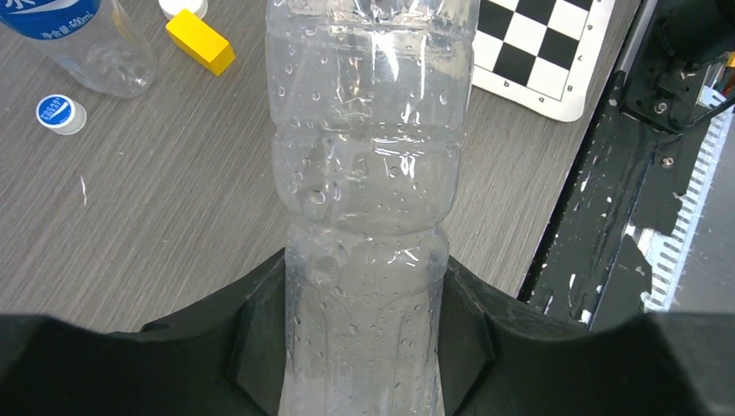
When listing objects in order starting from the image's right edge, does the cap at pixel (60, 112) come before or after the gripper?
after
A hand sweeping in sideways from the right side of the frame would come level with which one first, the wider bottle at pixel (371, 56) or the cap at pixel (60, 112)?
the wider bottle
